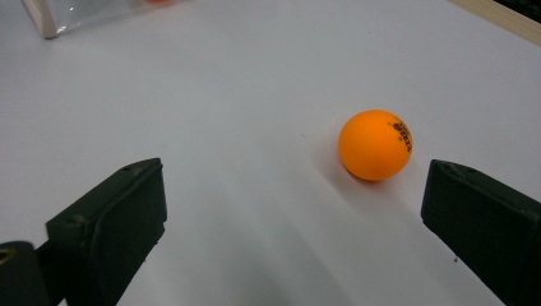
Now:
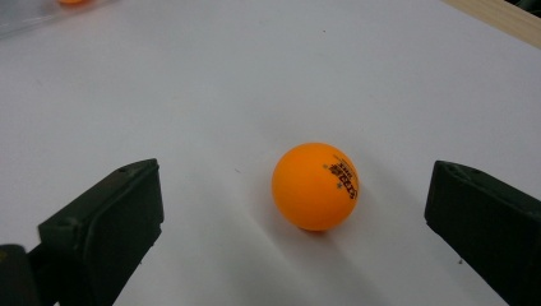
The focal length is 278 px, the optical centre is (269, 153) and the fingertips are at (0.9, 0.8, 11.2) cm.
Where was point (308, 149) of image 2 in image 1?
[370, 114]
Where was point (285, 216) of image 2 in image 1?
[348, 167]
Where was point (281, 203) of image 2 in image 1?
[346, 156]
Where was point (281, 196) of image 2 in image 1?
[347, 150]
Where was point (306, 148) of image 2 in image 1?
[369, 114]
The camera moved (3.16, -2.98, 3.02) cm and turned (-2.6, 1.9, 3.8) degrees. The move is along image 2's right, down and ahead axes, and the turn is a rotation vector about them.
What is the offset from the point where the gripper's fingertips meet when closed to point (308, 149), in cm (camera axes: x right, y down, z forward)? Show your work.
Match in image 1: (370, 114)
Lens distortion: small
With the camera's turn undone = (370, 114) rotated by (2.6, -1.9, -3.8) degrees = (357, 95)
Shift in y = 95 - 149 = -54 px
Pixels from centre = 95 - 153 = -58 px
Depth = (focal length · move down - pixels from centre · move ahead) / shift = (278 · (-2.98) - (-58) · 3.02) / (-54) = (-828.44 - (-175.16)) / (-54) = -653.28 / (-54) = 12.1 cm
Right of the camera = (x - centre x) · depth / focal length = (308 - 269) · 12.1 / 278 = 1.7 cm
Down from the camera = (y - centre y) · depth / focal length = (149 - 153) · 12.1 / 278 = -0.2 cm
Offset = (right, down, depth) - fingertips = (1.7, -0.2, 12.1) - (0.9, 0.8, 11.2) = (0.8, -1.0, 0.9) cm
Between the fingers? maybe
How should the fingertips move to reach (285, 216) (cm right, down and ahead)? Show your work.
Match in image 1: (348, 167)
Lens distortion: small
With the camera's turn undone = (348, 167) rotated by (2.6, -1.9, -3.8) degrees = (338, 149)
Shift in y = 149 - 216 = -67 px
Pixels from centre = 149 - 153 = -4 px
Depth = (focal length · move down - pixels from centre · move ahead) / shift = (278 · (-2.98) - (-4) · 3.02) / (-67) = (-828.44 - (-12.08)) / (-67) = -816.36 / (-67) = 12.2 cm
Right of the camera = (x - centre x) · depth / focal length = (285 - 269) · 12.2 / 278 = 0.7 cm
Down from the camera = (y - centre y) · depth / focal length = (216 - 153) · 12.2 / 278 = 2.8 cm
Offset = (right, down, depth) - fingertips = (0.7, 2.8, 12.2) - (0.9, 0.8, 11.2) = (-0.2, 2.0, 1.0) cm
Between the fingers? no
